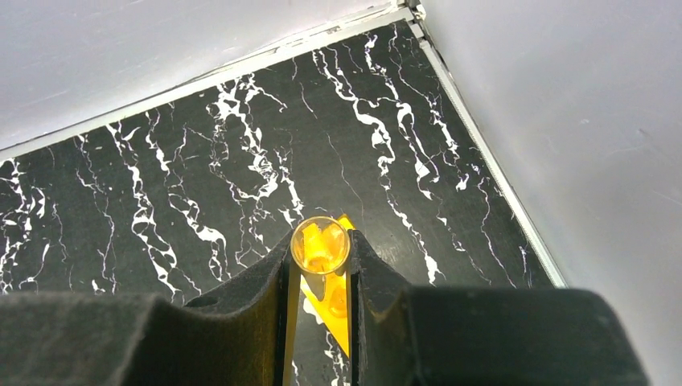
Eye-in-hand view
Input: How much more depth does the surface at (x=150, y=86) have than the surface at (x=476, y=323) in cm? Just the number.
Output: 38.7
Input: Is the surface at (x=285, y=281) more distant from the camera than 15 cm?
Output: Nope
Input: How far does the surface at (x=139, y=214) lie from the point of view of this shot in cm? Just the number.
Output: 38.3
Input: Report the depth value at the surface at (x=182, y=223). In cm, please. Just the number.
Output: 38.0
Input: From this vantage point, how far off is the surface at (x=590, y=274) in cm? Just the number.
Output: 35.4
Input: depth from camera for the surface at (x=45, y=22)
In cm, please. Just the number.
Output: 31.1
